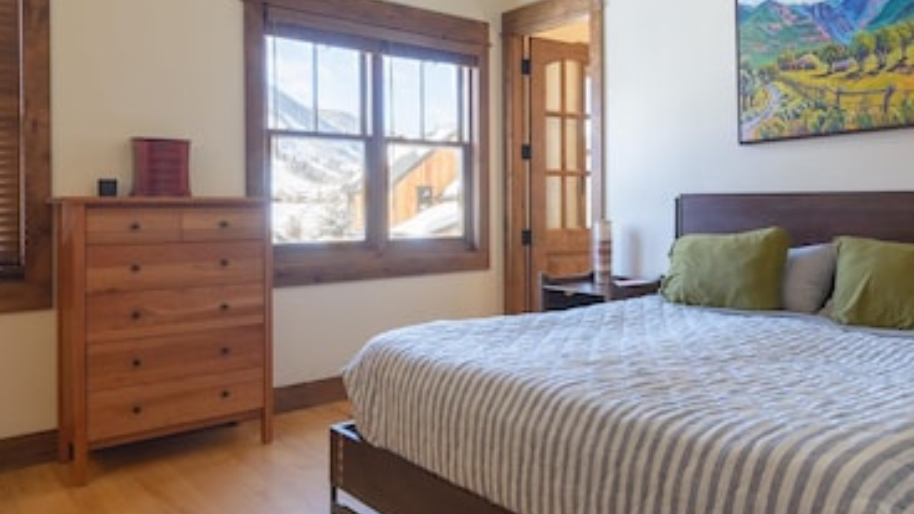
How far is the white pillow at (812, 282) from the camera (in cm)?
300.2
